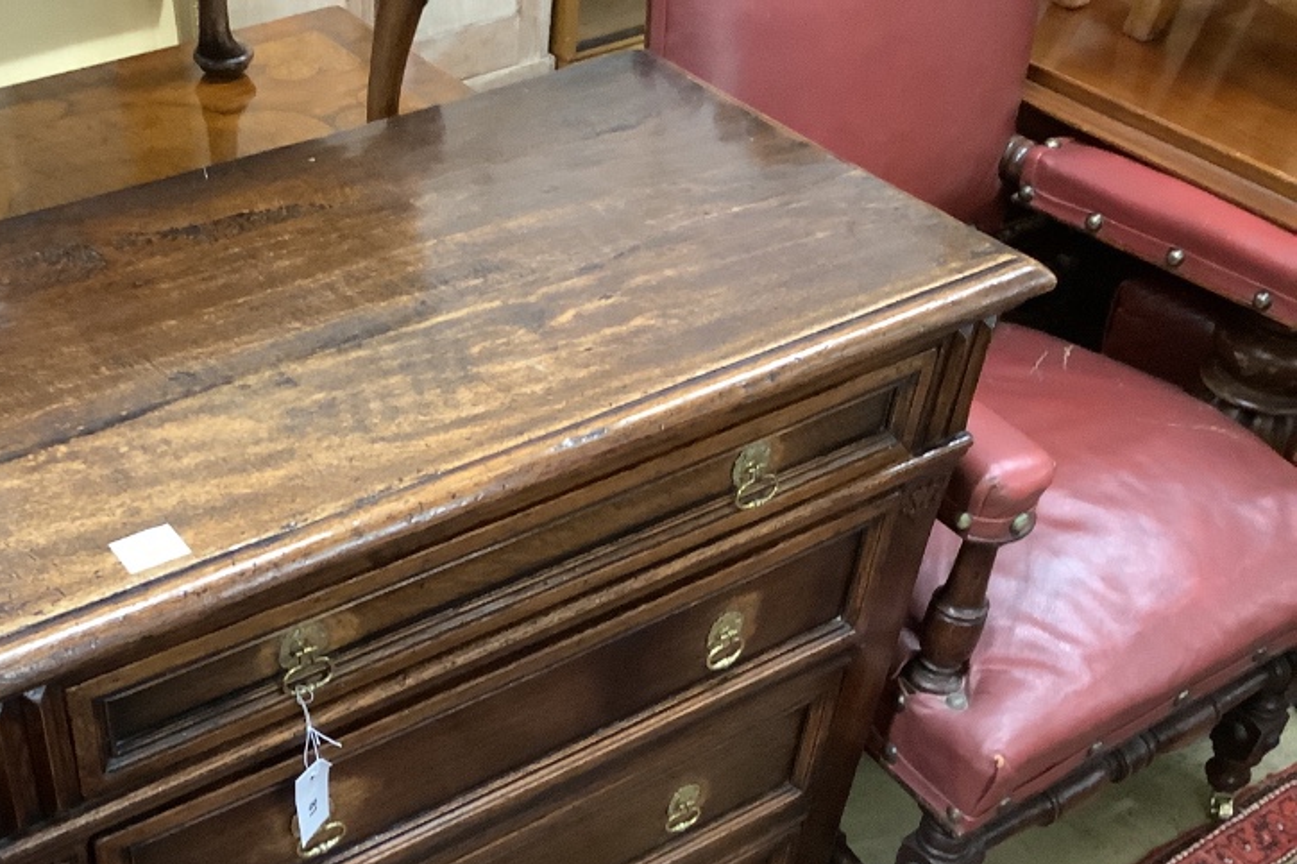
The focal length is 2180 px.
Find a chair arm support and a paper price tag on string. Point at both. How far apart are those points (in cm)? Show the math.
Chair arm support: at (983, 533), depth ≈ 179.3 cm
Paper price tag on string: at (312, 775), depth ≈ 151.8 cm
Offset in the image plane ≈ 57.5 cm
Depth offset = 179.3 − 151.8 = 27.5 cm
Distance = √(offset in the image plane² + depth offset²) = √(57.5² + 27.5²) = 63.7 cm
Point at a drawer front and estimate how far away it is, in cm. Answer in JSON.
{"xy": [492, 576], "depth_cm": 151.0}
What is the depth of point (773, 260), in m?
1.604
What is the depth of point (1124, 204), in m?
2.161
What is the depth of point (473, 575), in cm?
149.6
